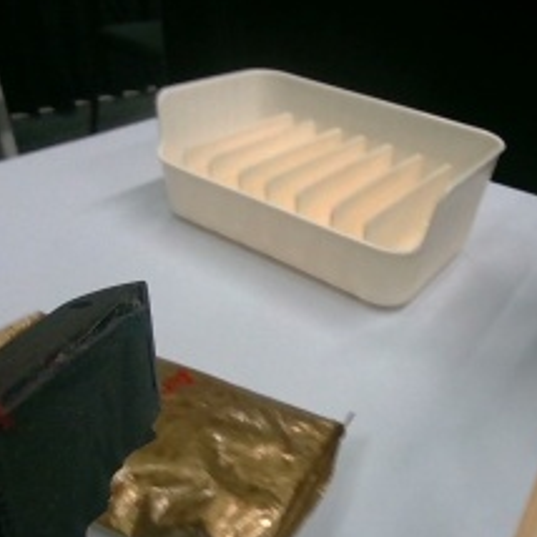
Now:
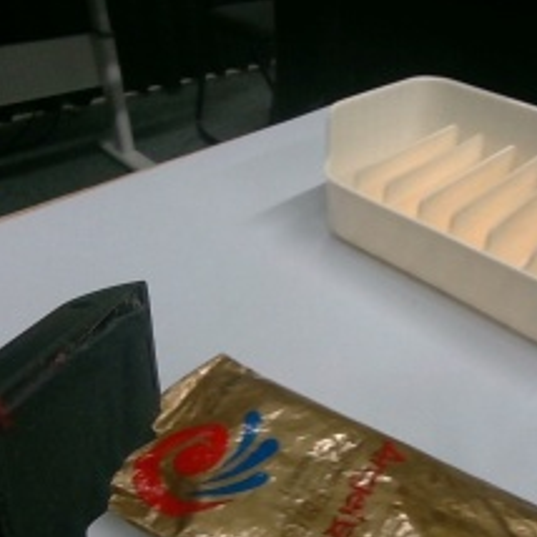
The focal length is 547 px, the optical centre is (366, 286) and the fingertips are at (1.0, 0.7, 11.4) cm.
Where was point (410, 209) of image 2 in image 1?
[232, 181]
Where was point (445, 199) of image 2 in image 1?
[264, 171]
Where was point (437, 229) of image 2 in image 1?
[253, 196]
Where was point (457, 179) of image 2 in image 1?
[277, 156]
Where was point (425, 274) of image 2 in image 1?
[253, 242]
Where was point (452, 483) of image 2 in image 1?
[235, 397]
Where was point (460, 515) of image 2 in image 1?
[235, 420]
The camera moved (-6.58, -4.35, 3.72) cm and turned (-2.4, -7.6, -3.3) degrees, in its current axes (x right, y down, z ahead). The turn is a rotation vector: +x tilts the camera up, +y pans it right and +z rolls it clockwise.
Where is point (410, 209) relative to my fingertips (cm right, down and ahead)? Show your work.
Same point in image 1: (232, 181)
Lens distortion: small
Corrected for the turn = (232, 181) rotated by (2.4, 7.6, 3.3) degrees = (313, 154)
Shift in x = 313 - 410 = -97 px
Pixels from centre = 313 - 366 = -53 px
Depth = (focal length * move right - pixels from centre * move ahead) / shift = (547 * (-6.58) - (-53) * 3.72) / (-97) = (-3599.26 - (-197.16)) / (-97) = -3402.1 / (-97) = 35.1 cm
Right of the camera = (x - centre x) * depth / focal length = (410 - 366) * 35.1 / 547 = 2.8 cm
Down from the camera = (y - centre y) * depth / focal length = (209 - 286) * 35.1 / 547 = -4.9 cm
From the fingertips = (right, down, depth) - fingertips = (2.8, -4.9, 35.1) - (1.0, 0.7, 11.4) = (1.8, -5.6, 23.7) cm
Between the fingers? no
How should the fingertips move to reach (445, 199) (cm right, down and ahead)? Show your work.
Same point in image 1: (264, 171)
Lens distortion: small
Corrected for the turn = (264, 171) rotated by (2.4, 7.6, 3.3) degrees = (344, 145)
Shift in x = 344 - 445 = -101 px
Pixels from centre = 344 - 366 = -22 px
Depth = (focal length * move right - pixels from centre * move ahead) / shift = (547 * (-6.58) - (-22) * 3.72) / (-101) = (-3599.26 - (-81.84)) / (-101) = -3517.42 / (-101) = 34.8 cm
Right of the camera = (x - centre x) * depth / focal length = (445 - 366) * 34.8 / 547 = 5.0 cm
Down from the camera = (y - centre y) * depth / focal length = (199 - 286) * 34.8 / 547 = -5.5 cm
From the fingertips = (right, down, depth) - fingertips = (5.0, -5.5, 34.8) - (1.0, 0.7, 11.4) = (4.0, -6.2, 23.4) cm
Between the fingers? no
